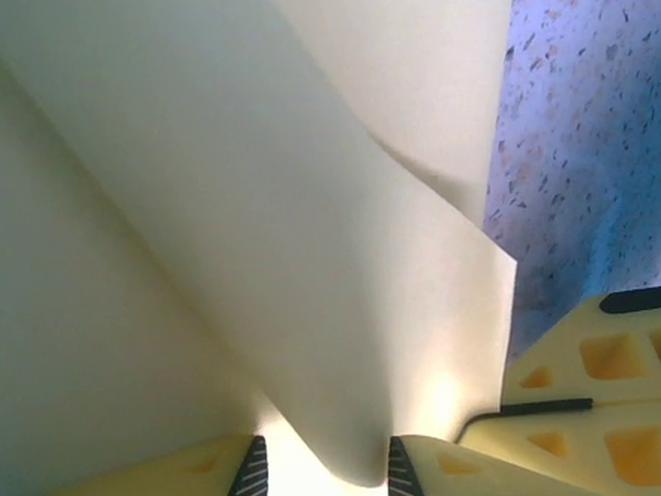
Relative to the camera, is the spot at pixel x=257, y=186 nearer than the spot at pixel x=442, y=334? Reply YES or NO.

YES

Where along the depth axis is the spot at pixel x=522, y=412, counting from the camera?

About 4.3 inches from the camera.

Q: distance between the spot at pixel x=257, y=186 and the spot at pixel x=522, y=412?

Close to 2.7 inches.

Tell me the distance from the camera to the spot at pixel x=637, y=250.

Somewhere near 6.7 inches.

